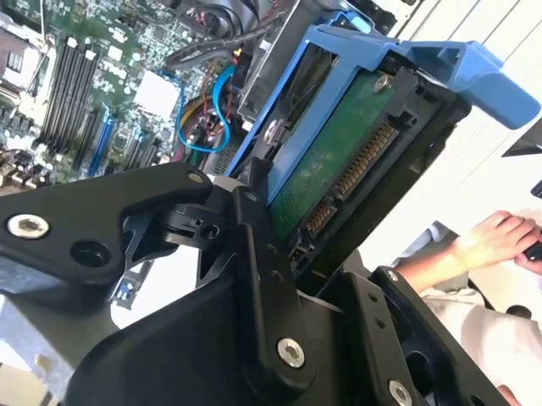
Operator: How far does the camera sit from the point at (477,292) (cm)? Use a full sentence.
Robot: The z-distance from the camera to the point at (477,292) is 90.8 cm.
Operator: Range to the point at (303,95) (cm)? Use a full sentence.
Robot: The camera sees the point at (303,95) at a depth of 15.9 cm.
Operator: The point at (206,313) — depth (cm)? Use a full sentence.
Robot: The camera is separated from the point at (206,313) by 7.3 cm.
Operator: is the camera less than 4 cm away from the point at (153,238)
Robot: No.
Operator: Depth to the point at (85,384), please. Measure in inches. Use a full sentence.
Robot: The point at (85,384) has a depth from the camera of 2.0 in.
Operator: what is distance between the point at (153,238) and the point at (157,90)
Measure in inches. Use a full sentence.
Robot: The 3D distance between the point at (153,238) and the point at (157,90) comes to 13.6 in.
